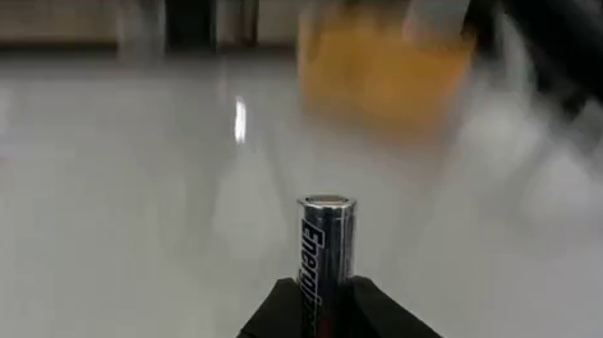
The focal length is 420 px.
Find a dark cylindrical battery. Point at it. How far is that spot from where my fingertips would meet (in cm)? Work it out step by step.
Where the fingertips would meet: at (321, 299), depth: about 11.0 cm
Dark cylindrical battery: at (326, 209), depth: about 8.9 cm
Ahead = object depth - fingertip depth = 8.9 - 11.0 = -2.1 cm
Right of the fingertips: about -0.1 cm
Down from the fingertips: about -2.3 cm
Straight-line distance = sqrt(ahead^2 + right^2 + down^2) = sqrt((-2.1)^2 + (-0.1)^2 + (-2.3)^2) = 3.1 cm
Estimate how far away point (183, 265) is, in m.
0.238
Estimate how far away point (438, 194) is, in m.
0.297
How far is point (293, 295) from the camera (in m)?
0.094
